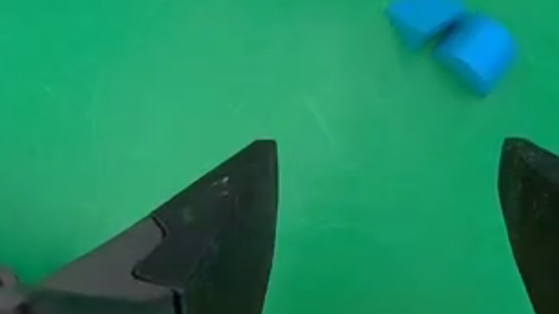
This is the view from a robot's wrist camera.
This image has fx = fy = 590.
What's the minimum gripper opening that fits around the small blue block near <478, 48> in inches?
1.4 inches
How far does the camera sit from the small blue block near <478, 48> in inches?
12.2 inches
